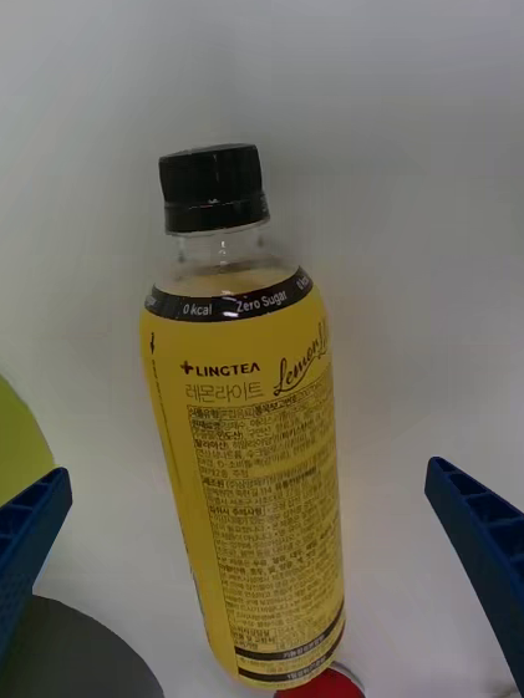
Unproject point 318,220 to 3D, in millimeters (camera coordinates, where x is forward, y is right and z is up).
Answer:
(173, 20, 46)

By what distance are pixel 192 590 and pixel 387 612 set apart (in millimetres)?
111

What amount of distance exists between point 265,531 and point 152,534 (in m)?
0.137

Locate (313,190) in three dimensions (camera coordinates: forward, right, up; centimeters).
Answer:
(16.9, 1.8, 5.5)

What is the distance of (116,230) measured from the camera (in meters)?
0.197

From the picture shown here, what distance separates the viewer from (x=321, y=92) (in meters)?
0.155

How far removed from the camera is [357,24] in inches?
5.66

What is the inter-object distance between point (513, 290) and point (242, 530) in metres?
0.121

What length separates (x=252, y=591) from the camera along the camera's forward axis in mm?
173

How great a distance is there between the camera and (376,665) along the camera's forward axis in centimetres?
27.0

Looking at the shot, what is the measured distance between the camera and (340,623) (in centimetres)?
20.5

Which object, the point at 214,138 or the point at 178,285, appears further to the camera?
the point at 214,138

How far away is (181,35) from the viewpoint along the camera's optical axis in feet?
0.519

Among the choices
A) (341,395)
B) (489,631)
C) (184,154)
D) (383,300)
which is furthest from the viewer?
(489,631)

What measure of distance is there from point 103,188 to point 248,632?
0.588 ft

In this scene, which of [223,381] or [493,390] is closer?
[223,381]

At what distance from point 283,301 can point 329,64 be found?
7.8cm

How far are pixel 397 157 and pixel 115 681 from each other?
344mm

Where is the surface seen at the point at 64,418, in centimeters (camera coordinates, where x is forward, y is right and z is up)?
(25.5, -10.4, -3.7)

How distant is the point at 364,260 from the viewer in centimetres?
17.5

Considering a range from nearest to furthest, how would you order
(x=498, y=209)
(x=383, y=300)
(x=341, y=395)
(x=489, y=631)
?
(x=498, y=209) < (x=383, y=300) < (x=341, y=395) < (x=489, y=631)

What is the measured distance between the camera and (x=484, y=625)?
235 mm

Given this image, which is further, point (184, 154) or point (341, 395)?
point (341, 395)
